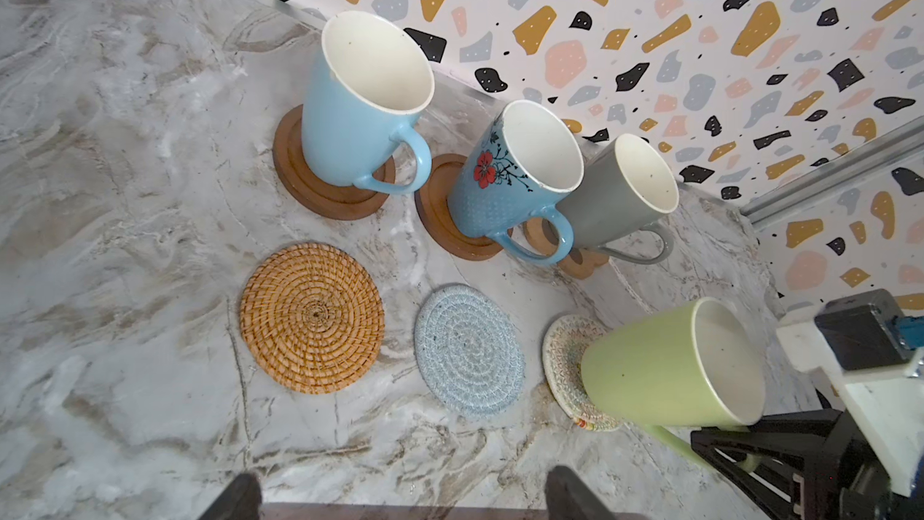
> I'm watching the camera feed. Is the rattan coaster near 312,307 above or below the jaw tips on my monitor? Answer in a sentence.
In the image, the rattan coaster near 312,307 is above the jaw tips.
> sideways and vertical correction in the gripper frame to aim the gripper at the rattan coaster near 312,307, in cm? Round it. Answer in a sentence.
To line the gripper up with the rattan coaster near 312,307 in its own frame, it should move 6 cm left and 8 cm down.
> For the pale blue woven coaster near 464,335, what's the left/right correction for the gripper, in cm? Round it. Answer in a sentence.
The left/right gap between the gripper fingers and the pale blue woven coaster near 464,335 measures 6 cm right.
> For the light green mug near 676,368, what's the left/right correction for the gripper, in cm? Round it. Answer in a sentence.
The left/right gap between the gripper fingers and the light green mug near 676,368 measures 19 cm right.
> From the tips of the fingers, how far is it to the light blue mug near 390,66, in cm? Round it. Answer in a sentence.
The distance separating the light blue mug near 390,66 from the fingertips is 29 cm.
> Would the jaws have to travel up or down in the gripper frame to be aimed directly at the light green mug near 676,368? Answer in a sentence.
In the end effector's frame, the vertical direction toward the light green mug near 676,368 is down.
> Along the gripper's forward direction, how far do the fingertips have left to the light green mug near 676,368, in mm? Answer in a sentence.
Along the tool axis, the light green mug near 676,368 sits beyond the tool tip by 160 mm.
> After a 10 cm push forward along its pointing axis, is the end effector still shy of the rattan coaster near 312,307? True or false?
true
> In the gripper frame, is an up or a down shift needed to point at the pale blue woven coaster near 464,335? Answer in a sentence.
In the gripper's own frame, the vertical direction toward the pale blue woven coaster near 464,335 is down.
